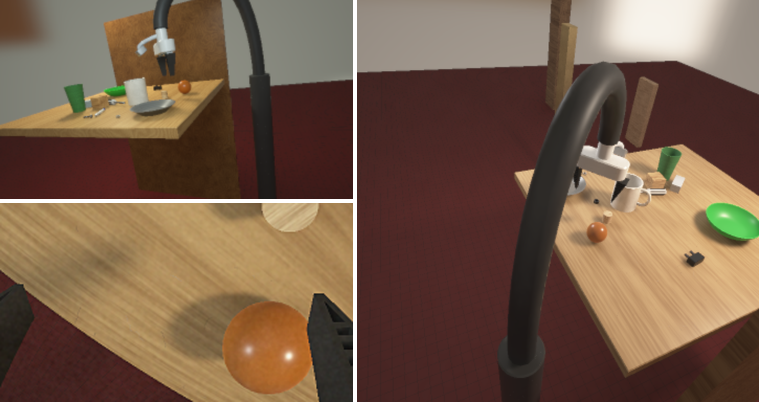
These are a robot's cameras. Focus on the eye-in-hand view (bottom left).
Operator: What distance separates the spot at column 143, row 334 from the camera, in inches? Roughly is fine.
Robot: ~10 in
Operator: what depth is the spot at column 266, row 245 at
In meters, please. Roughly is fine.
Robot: ~0.20 m
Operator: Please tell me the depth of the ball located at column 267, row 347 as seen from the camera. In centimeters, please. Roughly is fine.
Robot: ~18 cm
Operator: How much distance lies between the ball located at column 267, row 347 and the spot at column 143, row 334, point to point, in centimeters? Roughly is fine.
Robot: ~11 cm
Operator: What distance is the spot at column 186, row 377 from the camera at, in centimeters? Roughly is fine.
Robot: ~28 cm
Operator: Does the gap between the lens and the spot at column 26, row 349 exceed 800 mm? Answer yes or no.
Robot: yes
